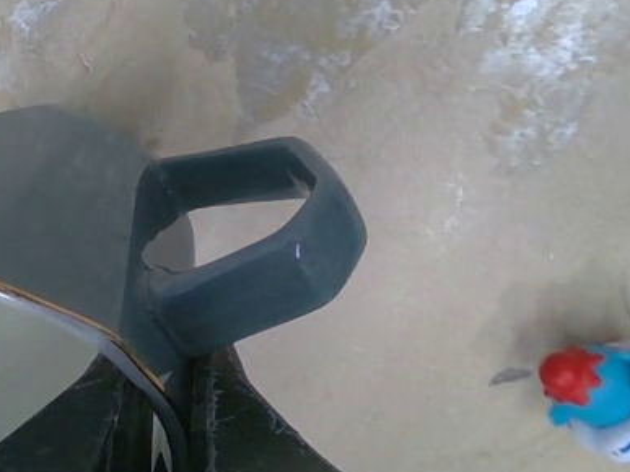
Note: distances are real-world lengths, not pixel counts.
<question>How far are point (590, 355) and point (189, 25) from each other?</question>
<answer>~16.2 centimetres</answer>
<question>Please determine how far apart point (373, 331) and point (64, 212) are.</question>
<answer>~16.4 centimetres</answer>
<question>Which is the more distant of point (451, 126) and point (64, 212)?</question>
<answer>point (451, 126)</answer>
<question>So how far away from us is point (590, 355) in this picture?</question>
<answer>~23.4 centimetres</answer>
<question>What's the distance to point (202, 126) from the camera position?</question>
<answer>~22.6 centimetres</answer>
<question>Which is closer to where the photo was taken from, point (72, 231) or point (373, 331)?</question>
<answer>point (72, 231)</answer>
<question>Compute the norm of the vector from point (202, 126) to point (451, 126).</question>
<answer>~8.0 centimetres</answer>
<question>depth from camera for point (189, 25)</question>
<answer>~21.3 centimetres</answer>
